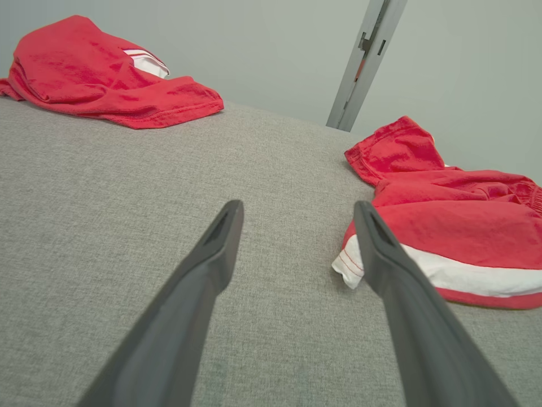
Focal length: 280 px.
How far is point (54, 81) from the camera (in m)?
0.305
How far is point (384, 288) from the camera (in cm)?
7.7
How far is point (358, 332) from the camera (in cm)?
18.8
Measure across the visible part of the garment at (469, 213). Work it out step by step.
Real size ≈ 25.2 cm
Endpoints: (402, 117), (534, 307)
Apparent size = √((534 - 402)² + (307 - 117)²) = 231 px
